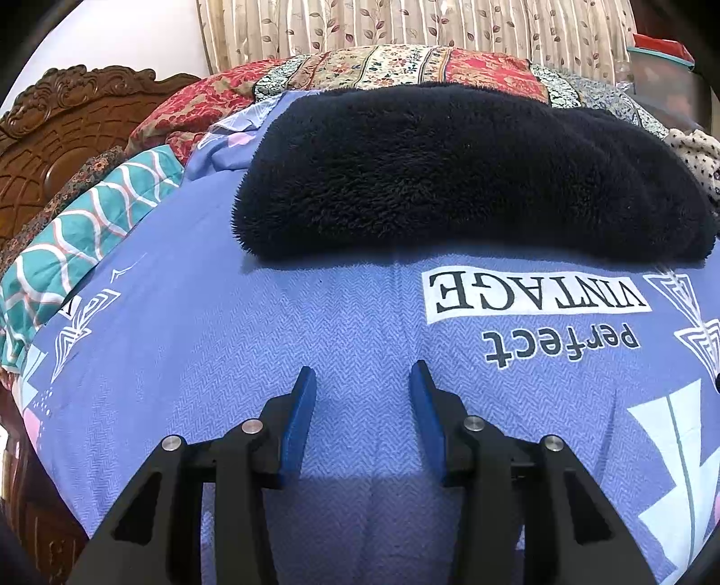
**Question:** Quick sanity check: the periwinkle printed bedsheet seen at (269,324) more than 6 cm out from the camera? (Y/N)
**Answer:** Y

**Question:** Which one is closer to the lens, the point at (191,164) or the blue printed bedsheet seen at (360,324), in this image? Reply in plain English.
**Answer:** Of the blue printed bedsheet seen at (360,324) and the point at (191,164), the one nearer the lens is the blue printed bedsheet seen at (360,324).

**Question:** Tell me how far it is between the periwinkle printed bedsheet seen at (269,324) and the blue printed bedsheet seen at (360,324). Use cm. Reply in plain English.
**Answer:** The vector from the periwinkle printed bedsheet seen at (269,324) to the blue printed bedsheet seen at (360,324) has a length of 5.1 cm.

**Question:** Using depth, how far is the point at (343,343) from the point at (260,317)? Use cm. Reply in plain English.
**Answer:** The distance of the point at (343,343) from the point at (260,317) is about 5.6 cm.

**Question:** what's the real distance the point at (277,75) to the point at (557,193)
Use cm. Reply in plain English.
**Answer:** distance from the point at (277,75) to the point at (557,193) is roughly 73.4 cm

